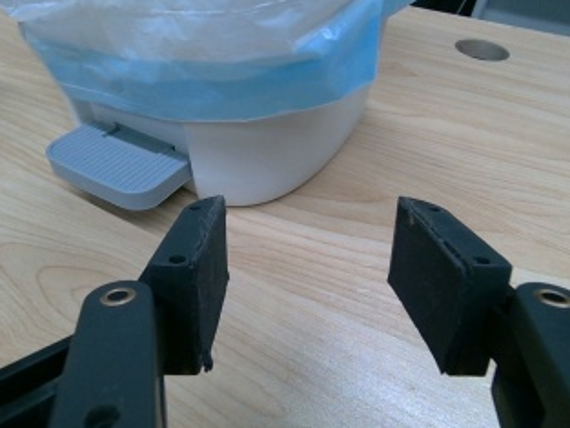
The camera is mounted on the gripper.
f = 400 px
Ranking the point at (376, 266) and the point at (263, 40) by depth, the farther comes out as the point at (376, 266).
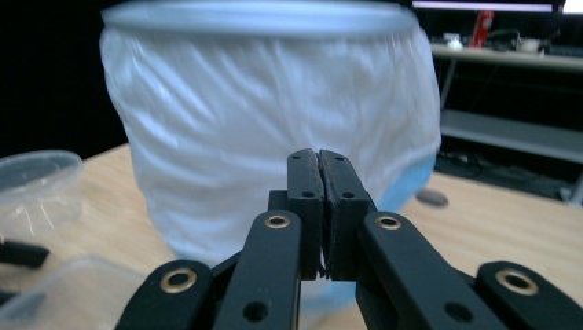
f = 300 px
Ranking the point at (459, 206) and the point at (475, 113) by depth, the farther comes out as the point at (475, 113).
